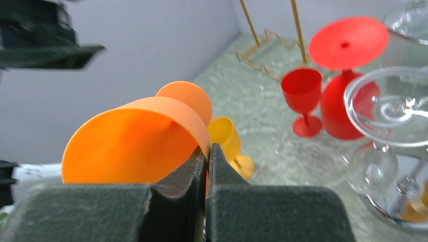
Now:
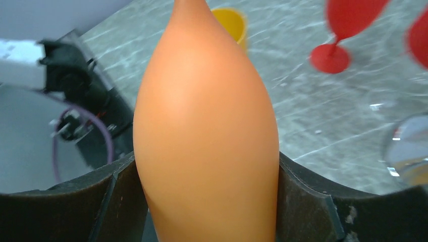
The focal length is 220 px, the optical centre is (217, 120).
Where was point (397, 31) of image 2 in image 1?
hidden
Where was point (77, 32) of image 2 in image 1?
hidden
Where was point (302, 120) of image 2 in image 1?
[294, 177]
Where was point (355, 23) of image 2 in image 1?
[306, 108]
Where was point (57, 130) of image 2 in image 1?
hidden
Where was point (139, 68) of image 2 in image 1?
hidden
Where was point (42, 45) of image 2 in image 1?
hidden
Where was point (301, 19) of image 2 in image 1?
[282, 100]
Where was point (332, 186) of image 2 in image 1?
on the gripper
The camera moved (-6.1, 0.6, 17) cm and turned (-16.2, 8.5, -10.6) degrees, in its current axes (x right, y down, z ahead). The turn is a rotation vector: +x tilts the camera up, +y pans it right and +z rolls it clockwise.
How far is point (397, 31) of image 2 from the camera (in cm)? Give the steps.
Same point in image 1: hidden, so can't triangulate
Depth ≈ 43.1 cm
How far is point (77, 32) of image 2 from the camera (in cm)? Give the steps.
Same point in image 1: hidden, so can't triangulate
Depth ≈ 62.2 cm
